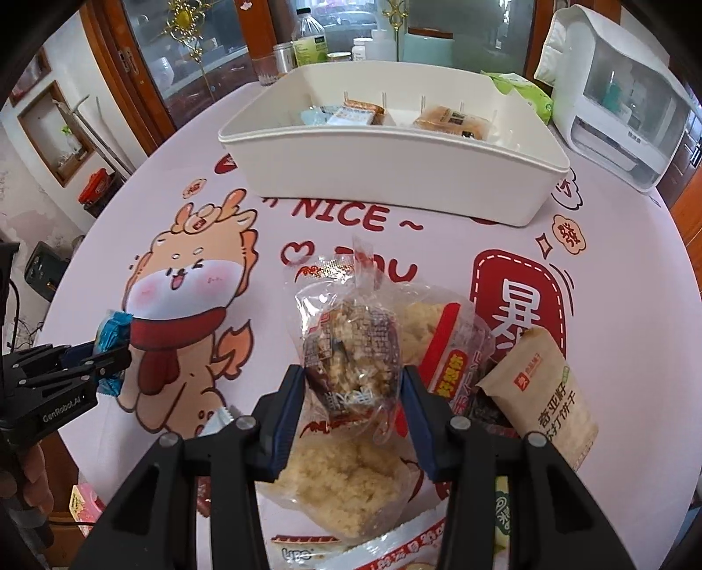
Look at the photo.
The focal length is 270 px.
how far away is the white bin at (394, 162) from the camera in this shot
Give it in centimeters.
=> Approximately 19.3 centimeters
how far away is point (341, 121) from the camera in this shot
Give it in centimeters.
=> Approximately 23.7 centimeters
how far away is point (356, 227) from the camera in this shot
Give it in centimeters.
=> Approximately 23.6 centimeters
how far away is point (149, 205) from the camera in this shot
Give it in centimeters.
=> Approximately 30.5 centimeters
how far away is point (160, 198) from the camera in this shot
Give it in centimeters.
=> Approximately 30.6 centimeters
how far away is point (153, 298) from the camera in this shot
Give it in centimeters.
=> Approximately 22.6 centimeters
